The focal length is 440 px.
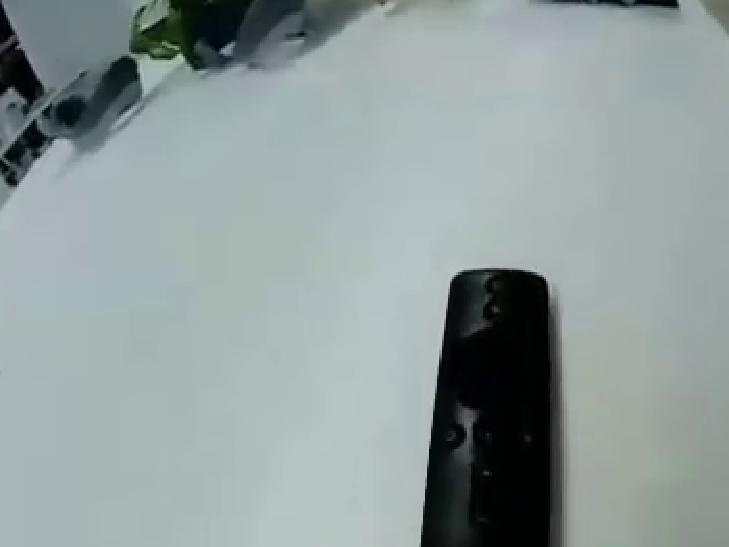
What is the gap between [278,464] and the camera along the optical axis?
0.156 m

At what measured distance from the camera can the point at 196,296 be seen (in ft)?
0.752

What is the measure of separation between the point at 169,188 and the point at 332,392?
23.8cm

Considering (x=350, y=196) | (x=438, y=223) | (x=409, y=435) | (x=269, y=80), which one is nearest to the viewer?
(x=409, y=435)

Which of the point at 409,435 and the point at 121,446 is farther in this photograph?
the point at 121,446

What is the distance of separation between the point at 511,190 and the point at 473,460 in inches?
5.58

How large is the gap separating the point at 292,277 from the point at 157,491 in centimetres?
11.9

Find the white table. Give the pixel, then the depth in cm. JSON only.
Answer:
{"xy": [213, 337], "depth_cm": 20.6}

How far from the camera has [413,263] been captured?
0.637 ft

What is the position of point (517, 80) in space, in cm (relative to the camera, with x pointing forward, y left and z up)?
(27.6, -9.7, 14.0)

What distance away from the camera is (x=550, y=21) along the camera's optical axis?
1.121 ft

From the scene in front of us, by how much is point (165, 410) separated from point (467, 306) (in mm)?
151

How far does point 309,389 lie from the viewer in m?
0.172

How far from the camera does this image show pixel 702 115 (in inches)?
8.32

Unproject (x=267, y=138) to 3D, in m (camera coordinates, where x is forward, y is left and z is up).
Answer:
(0.312, 0.075, 0.100)

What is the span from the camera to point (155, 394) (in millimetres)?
199

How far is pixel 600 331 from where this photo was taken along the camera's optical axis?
0.482ft

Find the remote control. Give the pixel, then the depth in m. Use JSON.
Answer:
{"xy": [486, 483], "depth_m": 0.102}
